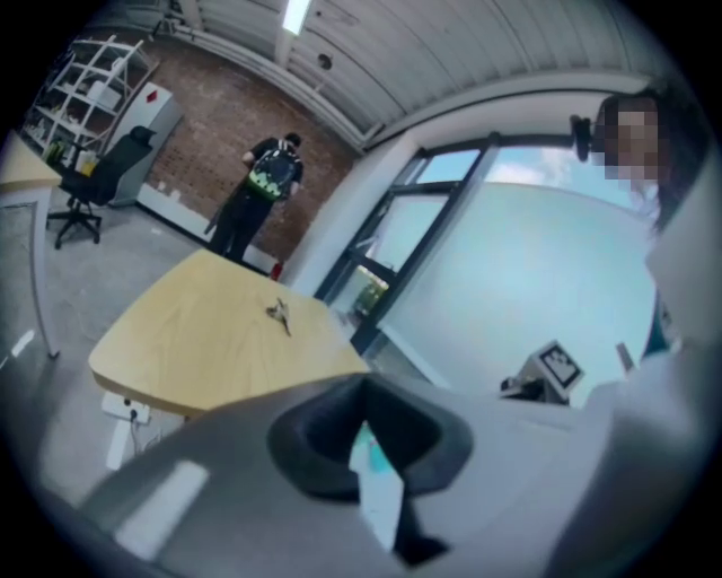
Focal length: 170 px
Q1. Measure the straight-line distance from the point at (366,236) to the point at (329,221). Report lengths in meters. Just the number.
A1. 0.44

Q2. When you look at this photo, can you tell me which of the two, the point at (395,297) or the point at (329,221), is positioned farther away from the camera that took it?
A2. point at (329,221)

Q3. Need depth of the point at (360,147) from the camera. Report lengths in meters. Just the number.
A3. 2.28

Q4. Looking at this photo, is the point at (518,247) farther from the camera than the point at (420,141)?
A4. No

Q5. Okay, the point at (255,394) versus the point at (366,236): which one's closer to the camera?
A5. point at (255,394)

